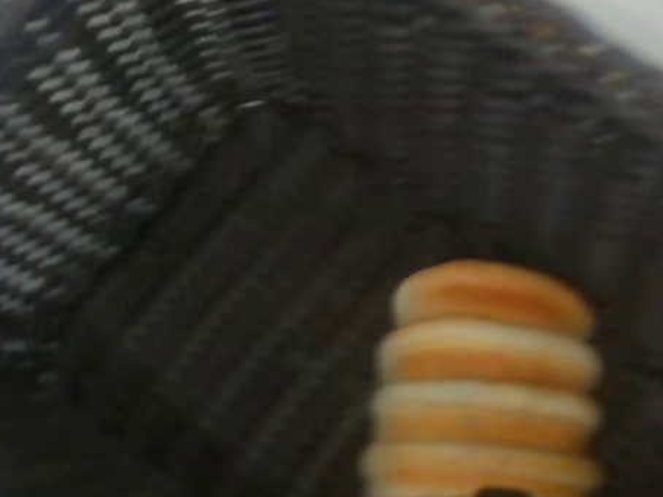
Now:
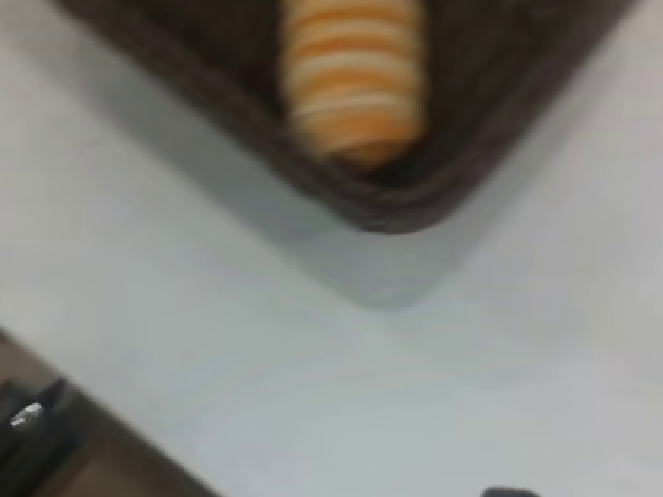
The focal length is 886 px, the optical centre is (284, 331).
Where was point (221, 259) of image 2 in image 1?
out of view
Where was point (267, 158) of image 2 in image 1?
out of view
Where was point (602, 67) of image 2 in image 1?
out of view
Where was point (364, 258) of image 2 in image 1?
out of view
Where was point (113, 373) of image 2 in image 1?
out of view
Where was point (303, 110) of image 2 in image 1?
out of view
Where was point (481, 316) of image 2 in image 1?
out of view
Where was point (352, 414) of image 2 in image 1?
out of view
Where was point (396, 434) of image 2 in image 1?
out of view
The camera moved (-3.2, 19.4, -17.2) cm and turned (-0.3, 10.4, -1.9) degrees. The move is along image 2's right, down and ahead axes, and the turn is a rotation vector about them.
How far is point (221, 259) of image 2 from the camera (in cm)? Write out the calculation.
Same point in image 1: out of view, so can't triangulate
Depth by eye ≈ 43.5 cm
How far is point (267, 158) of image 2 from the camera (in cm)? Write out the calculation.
Same point in image 1: out of view, so can't triangulate
Depth by eye ≈ 35.0 cm
